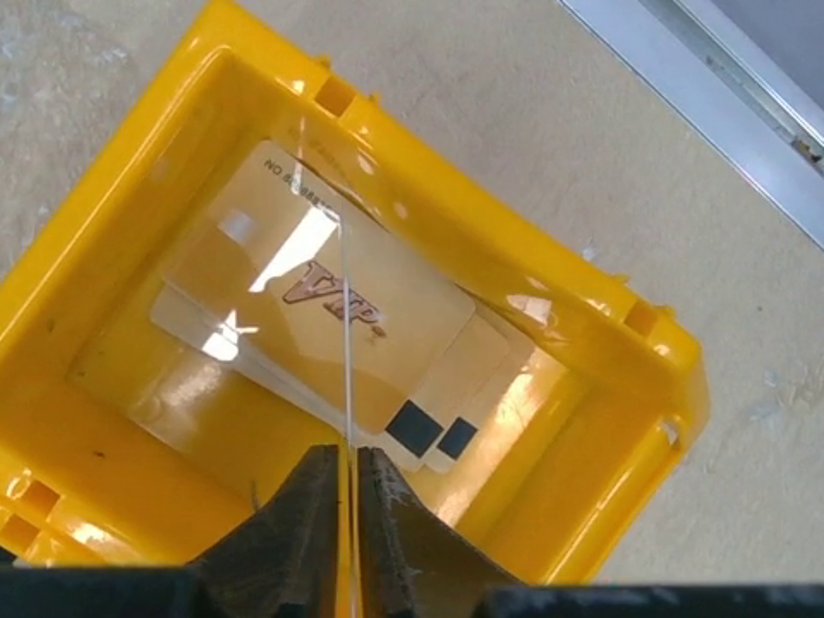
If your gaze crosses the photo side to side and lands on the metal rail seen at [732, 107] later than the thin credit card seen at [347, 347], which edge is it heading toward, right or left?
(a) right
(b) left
a

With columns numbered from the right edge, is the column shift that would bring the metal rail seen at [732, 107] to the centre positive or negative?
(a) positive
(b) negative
a

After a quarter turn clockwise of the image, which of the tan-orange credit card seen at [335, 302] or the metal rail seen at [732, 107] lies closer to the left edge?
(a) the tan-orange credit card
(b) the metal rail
a

